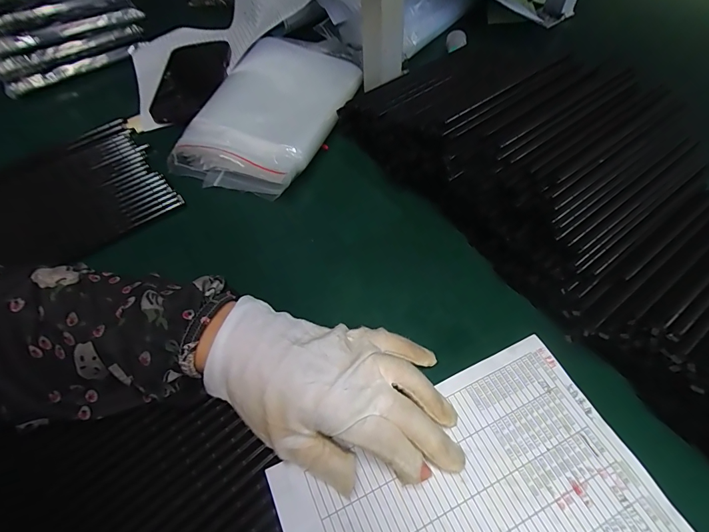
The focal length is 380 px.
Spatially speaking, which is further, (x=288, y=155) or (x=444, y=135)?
(x=288, y=155)

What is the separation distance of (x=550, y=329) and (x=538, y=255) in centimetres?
5.6

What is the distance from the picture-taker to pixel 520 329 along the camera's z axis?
0.921ft

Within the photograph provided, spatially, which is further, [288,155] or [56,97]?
[56,97]

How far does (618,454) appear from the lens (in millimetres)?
233

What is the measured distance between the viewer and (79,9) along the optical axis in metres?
0.48

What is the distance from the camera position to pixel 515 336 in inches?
10.95

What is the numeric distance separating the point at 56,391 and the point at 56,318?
0.05 metres

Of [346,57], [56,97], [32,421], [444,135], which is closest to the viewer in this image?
[32,421]

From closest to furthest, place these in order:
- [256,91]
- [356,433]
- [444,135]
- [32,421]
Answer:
[356,433] < [32,421] < [444,135] < [256,91]

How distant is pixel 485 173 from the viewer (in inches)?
11.16

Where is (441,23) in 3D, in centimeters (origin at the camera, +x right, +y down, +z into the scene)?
(11.9, -33.2, 51.3)

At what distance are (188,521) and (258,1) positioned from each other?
23.64 inches

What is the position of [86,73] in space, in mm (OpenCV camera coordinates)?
(-363, -261, 508)

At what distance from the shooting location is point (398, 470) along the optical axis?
21.4 centimetres

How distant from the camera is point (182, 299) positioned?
223 mm

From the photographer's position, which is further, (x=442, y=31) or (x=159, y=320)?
(x=442, y=31)

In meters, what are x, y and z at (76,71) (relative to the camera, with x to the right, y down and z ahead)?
(-0.384, -0.269, 0.519)

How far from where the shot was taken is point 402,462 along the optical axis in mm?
211

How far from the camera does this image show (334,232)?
35.7cm

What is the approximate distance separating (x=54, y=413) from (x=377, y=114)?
0.34 meters

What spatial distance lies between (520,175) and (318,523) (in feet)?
0.85

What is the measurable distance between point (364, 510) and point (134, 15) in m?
0.63
